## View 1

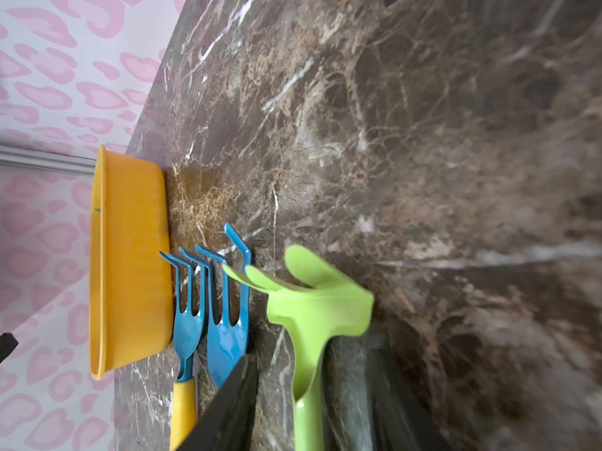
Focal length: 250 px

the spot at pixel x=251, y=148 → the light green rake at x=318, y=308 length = 4.4 inches.
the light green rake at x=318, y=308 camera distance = 4.7 inches.
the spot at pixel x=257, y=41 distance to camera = 6.8 inches.
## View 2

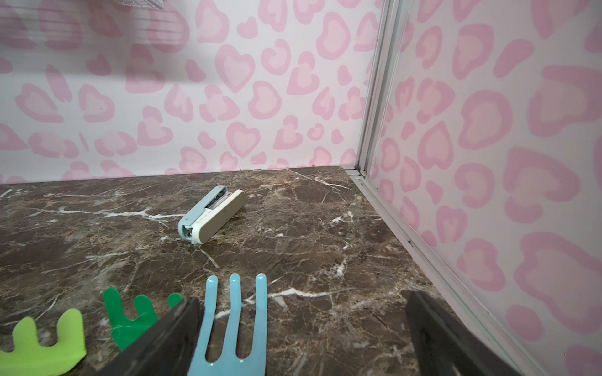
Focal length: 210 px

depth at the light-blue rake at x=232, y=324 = 7.8 inches.
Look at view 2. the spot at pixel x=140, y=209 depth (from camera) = 13.6 inches.
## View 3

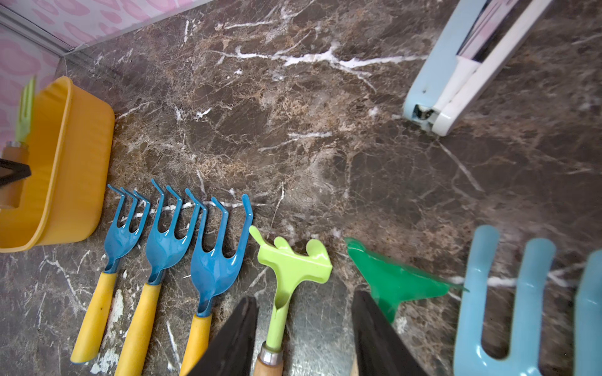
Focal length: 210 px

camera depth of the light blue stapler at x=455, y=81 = 5.7 inches.
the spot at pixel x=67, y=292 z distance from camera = 13.2 inches.
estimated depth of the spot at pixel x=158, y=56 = 13.9 inches.
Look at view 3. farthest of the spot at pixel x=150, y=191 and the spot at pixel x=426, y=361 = The spot at pixel x=150, y=191.
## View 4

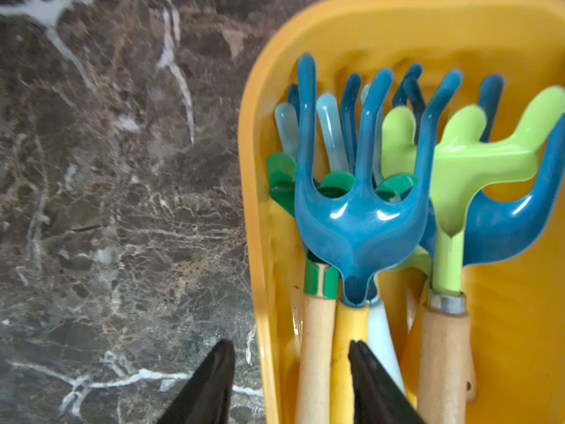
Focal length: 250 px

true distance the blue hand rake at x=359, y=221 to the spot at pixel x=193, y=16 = 5.8 inches.
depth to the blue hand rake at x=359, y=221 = 4.1 inches.
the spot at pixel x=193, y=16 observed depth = 5.9 inches.
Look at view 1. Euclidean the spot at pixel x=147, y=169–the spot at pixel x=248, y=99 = 8.0 inches.
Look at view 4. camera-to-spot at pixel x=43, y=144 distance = 6.2 inches.
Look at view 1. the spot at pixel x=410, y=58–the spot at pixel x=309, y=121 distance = 2.1 inches.
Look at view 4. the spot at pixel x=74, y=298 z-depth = 6.8 inches.
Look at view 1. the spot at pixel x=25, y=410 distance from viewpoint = 21.9 inches.
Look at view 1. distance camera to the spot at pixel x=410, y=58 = 3.7 inches.
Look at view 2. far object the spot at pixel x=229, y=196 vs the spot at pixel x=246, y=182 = The spot at pixel x=246, y=182.
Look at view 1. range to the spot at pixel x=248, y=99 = 7.1 inches.
